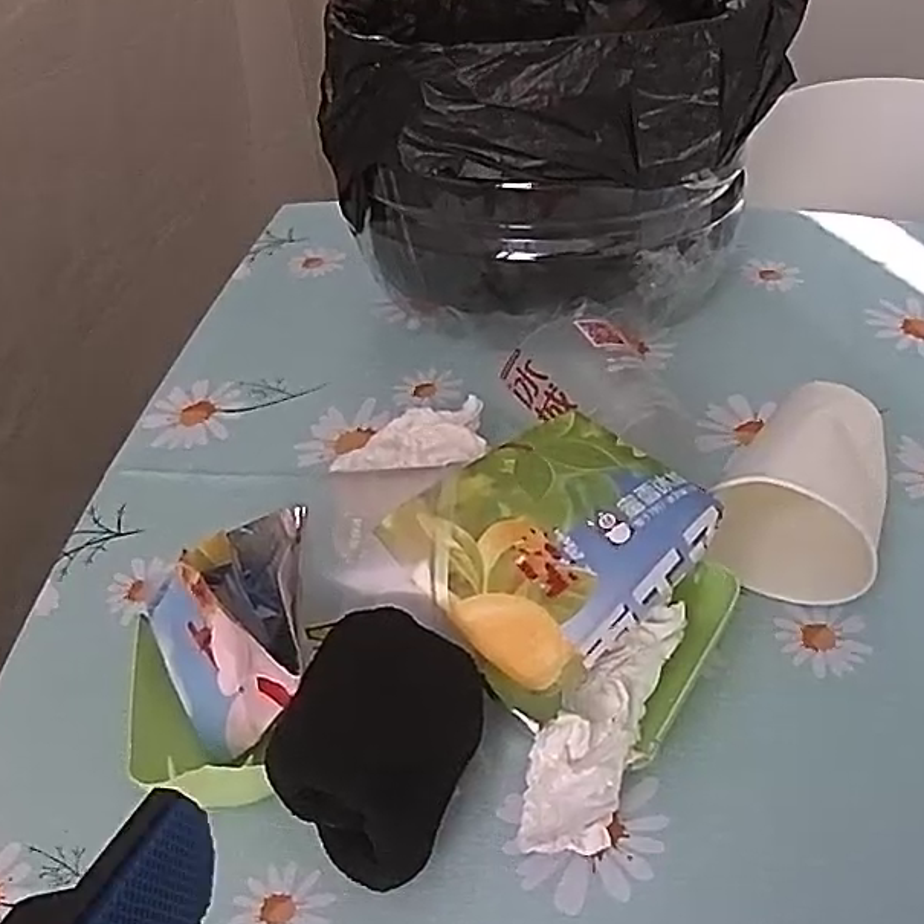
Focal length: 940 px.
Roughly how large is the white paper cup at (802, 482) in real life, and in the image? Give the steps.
Actual size ≈ 9.8 cm
Endpoints: (787, 601), (815, 383)
Size in the image = √((815 - 787)² + (601 - 383)²) = 220 px
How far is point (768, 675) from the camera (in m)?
0.371
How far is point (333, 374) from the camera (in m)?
0.512
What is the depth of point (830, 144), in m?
0.695
